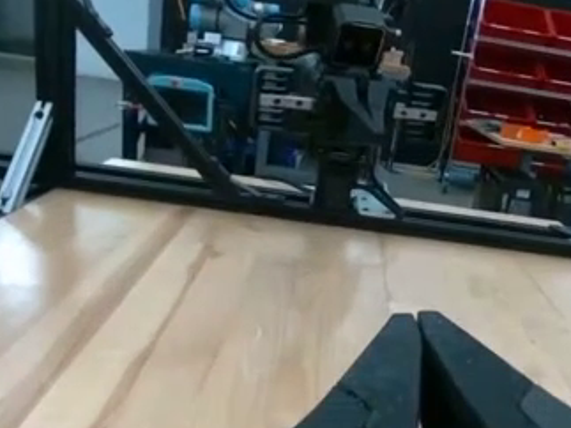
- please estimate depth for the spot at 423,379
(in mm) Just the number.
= 82
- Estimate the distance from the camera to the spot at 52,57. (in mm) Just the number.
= 711
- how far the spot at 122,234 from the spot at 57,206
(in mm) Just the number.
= 113
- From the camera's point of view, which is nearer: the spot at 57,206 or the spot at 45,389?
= spot at 45,389
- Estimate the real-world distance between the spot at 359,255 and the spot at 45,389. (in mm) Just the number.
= 363
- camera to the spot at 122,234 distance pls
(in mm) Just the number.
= 636
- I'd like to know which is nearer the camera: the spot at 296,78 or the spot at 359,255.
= spot at 296,78
